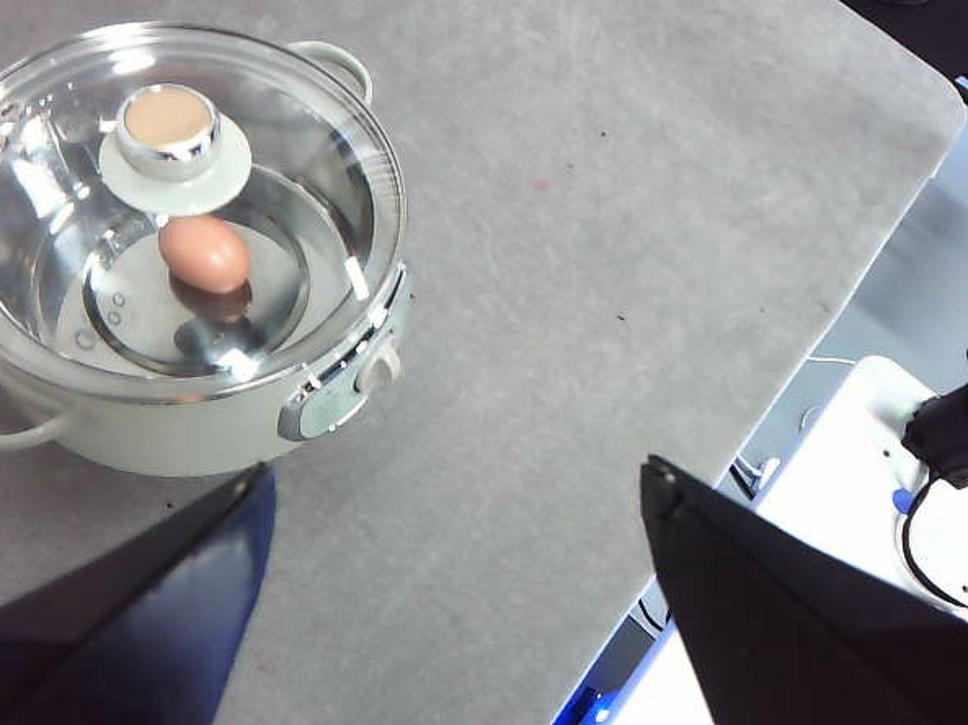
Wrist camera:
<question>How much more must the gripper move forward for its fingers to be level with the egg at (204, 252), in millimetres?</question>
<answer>312</answer>
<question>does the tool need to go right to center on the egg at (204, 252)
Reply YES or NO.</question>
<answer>NO.</answer>
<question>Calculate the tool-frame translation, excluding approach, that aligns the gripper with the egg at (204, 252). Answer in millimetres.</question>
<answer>149 to the left; 36 down</answer>
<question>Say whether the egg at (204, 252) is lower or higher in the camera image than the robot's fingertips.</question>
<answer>Higher.</answer>
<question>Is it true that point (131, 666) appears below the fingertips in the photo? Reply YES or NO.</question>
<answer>YES.</answer>
